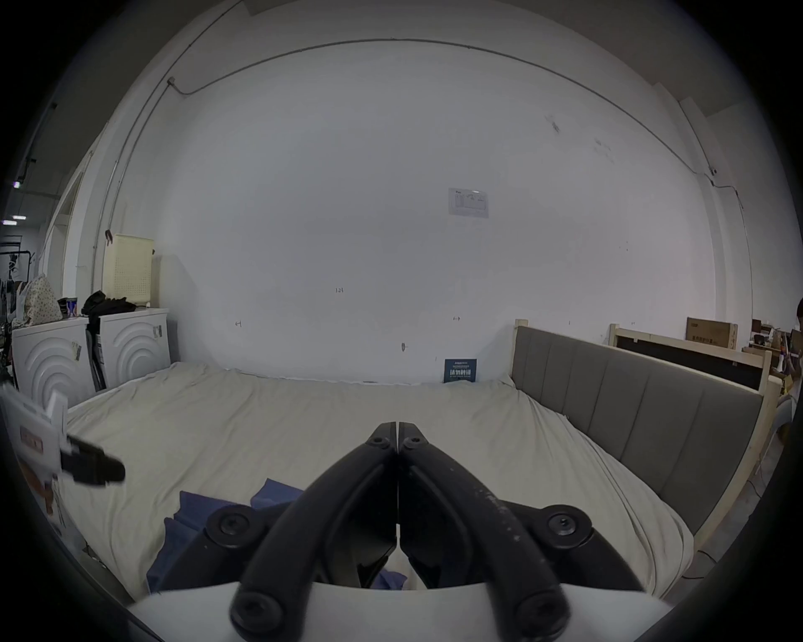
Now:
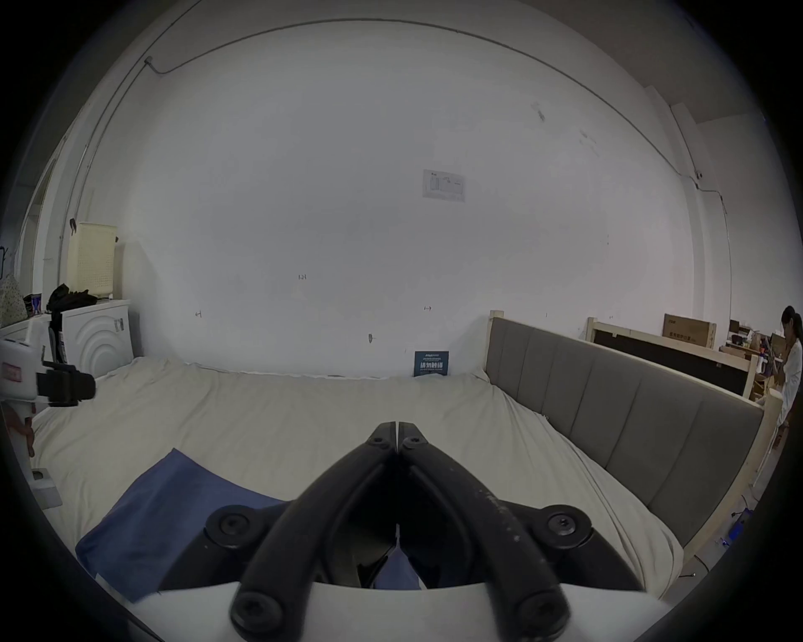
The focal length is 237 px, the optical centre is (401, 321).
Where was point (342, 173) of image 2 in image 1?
[372, 193]
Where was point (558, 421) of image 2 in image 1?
[577, 419]
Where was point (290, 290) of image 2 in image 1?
[327, 302]
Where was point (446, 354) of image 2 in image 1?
[474, 361]
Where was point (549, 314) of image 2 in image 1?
[572, 322]
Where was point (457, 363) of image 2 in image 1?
[484, 369]
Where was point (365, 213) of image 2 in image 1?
[395, 231]
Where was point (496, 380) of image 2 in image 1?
[521, 385]
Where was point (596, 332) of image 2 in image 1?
[618, 339]
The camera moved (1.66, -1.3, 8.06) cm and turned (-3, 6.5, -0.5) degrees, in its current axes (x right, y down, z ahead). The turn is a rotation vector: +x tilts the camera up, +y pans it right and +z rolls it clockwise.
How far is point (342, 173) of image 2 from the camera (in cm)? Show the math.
In image 1: (372, 193)
Lens distortion: too large to triangulate
Estimated depth ≈ 100.2 cm
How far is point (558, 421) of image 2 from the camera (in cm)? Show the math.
In image 1: (577, 419)
Lens distortion: too large to triangulate
Estimated depth ≈ 56.5 cm
